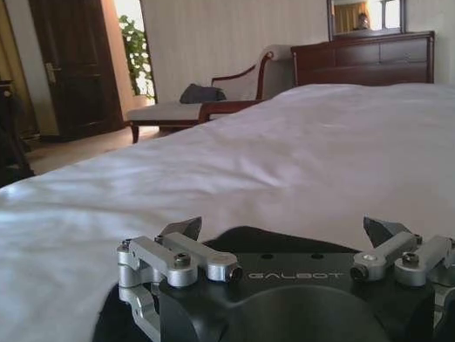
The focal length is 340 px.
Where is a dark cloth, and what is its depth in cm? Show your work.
Pixel: (196, 94)
Edges: (182, 93), (223, 93)
Apparent size = 223 - 182 = 41 px
Actual size ≈ 44.7 cm
Depth = focal length * actual size / apparent size = 340 * 44.7 / 41 = 370.7 cm
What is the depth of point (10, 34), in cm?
400.6
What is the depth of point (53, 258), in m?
0.267
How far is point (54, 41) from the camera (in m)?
4.032
